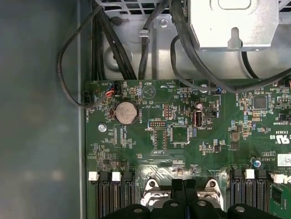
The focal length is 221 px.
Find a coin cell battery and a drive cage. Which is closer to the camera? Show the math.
Coin cell battery: pixel (127, 112), depth ≈ 19.8 cm
Drive cage: pixel (233, 7), depth ≈ 11.9 cm
Compare the depths: 11.9 < 19.8
Closer: drive cage
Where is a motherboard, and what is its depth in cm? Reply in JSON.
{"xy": [178, 135], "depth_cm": 20.3}
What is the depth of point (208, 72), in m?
0.15
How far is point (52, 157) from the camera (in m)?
0.16
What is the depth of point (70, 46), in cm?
18.1
